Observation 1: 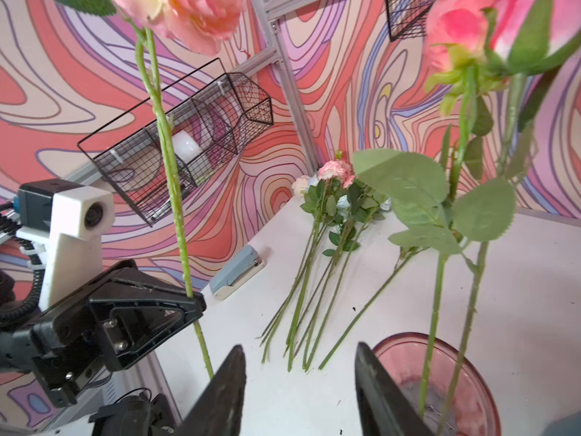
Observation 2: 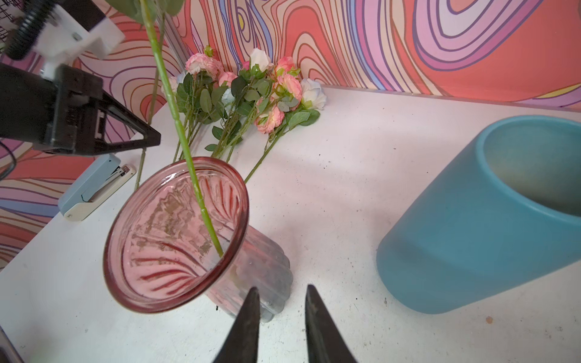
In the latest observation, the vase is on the left.
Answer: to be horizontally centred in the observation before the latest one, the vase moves left.
